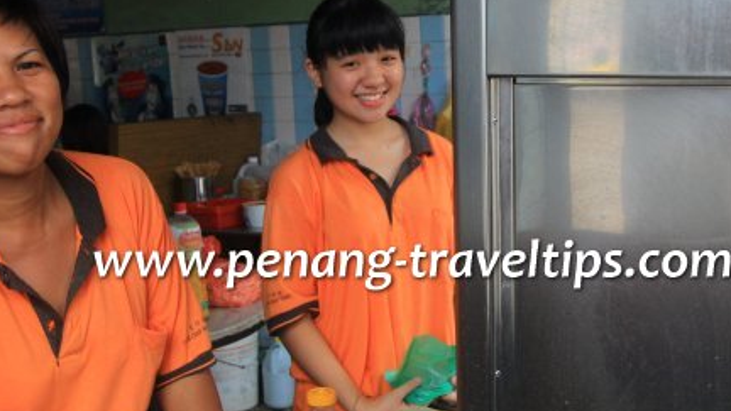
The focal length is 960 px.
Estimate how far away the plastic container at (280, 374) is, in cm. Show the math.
Endpoints: (275, 338), (275, 410)
True span: about 35.8 cm
Apparent span = 410 - 338 = 72 px
Depth = focal length * true span / apparent span = 960 * 35.8 / 72 = 477.3 cm
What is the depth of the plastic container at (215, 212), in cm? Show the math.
Endpoints: (188, 213), (243, 206)
True span: about 27.4 cm
Apparent span = sqrt((243 - 188)^2 + (213 - 206)^2) = 55 px
Depth = focal length * true span / apparent span = 960 * 27.4 / 55 = 478.3 cm
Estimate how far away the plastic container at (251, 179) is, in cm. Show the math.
Endpoints: (252, 157), (251, 200)
True span: about 23.6 cm
Apparent span = sqrt((252 - 251)^2 + (200 - 157)^2) = 43 px
Depth = focal length * true span / apparent span = 960 * 23.6 / 43 = 526.9 cm
